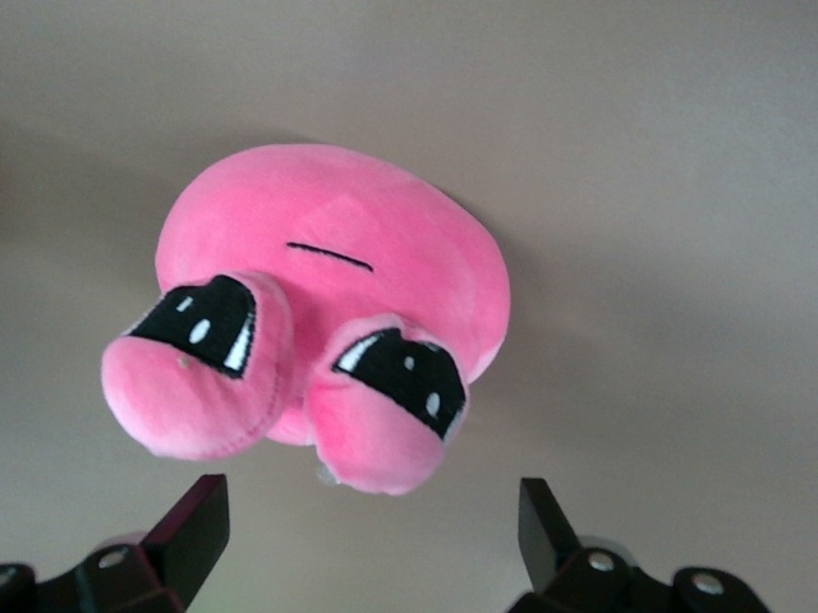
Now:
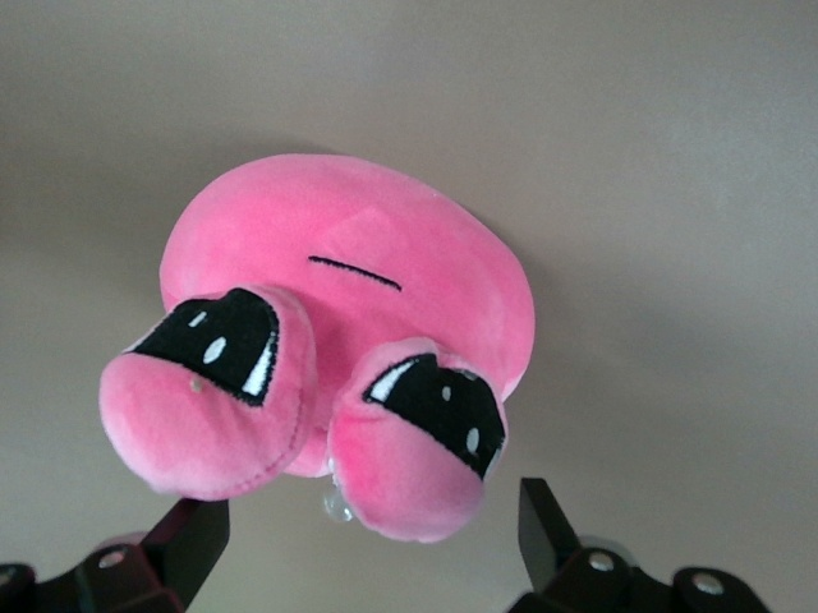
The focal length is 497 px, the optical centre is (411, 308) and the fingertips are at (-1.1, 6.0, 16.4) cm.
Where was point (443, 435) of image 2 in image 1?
[404, 399]
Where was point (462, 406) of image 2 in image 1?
[423, 374]
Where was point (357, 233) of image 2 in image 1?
[331, 219]
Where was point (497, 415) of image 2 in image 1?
[458, 381]
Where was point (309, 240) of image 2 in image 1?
[287, 228]
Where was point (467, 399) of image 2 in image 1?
[428, 367]
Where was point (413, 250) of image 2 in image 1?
[384, 234]
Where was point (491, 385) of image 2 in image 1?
[453, 355]
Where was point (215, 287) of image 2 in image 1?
[203, 274]
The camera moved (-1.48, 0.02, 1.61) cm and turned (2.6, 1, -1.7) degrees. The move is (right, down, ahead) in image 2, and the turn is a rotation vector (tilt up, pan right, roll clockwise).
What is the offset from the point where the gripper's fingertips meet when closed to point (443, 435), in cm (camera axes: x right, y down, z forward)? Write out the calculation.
In image 1: (404, 399)
Lens distortion: small
Without the rotation = (404, 399) rotated by (-2.6, -1, 1.7) degrees = (392, 422)
Shift in x = 392 - 443 = -51 px
Pixels from centre = 392 - 411 = -19 px
Depth = (focal length * move right - pixels from centre * move ahead) / shift = (497 * (-1.48) - (-19) * 1.61) / (-51) = (-735.56 - (-30.59)) / (-51) = -704.97 / (-51) = 13.8 cm
Right of the camera = (x - centre x) * depth / focal length = (443 - 411) * 13.8 / 497 = 0.9 cm
Down from the camera = (y - centre y) * depth / focal length = (435 - 308) * 13.8 / 497 = 3.5 cm
Offset = (right, down, depth) - fingertips = (0.9, 3.5, 13.8) - (-1.1, 6.0, 16.4) = (2.0, -2.5, -2.6) cm
Between the fingers? no
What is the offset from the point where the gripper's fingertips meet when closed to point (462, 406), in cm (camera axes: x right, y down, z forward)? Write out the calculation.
In image 1: (423, 374)
Lens distortion: small
Without the rotation = (423, 374) rotated by (-2.6, -1, 1.7) degrees = (412, 397)
Shift in x = 412 - 462 = -50 px
Pixels from centre = 412 - 411 = 1 px
Depth = (focal length * move right - pixels from centre * move ahead) / shift = (497 * (-1.48) - 1 * 1.61) / (-50) = (-735.56 - 1.61) / (-50) = -737.17 / (-50) = 14.7 cm
Right of the camera = (x - centre x) * depth / focal length = (462 - 411) * 14.7 / 497 = 1.5 cm
Down from the camera = (y - centre y) * depth / focal length = (406 - 308) * 14.7 / 497 = 2.9 cm
Offset = (right, down, depth) - fingertips = (1.5, 2.9, 14.7) - (-1.1, 6.0, 16.4) = (2.6, -3.1, -1.7) cm
Between the fingers? no
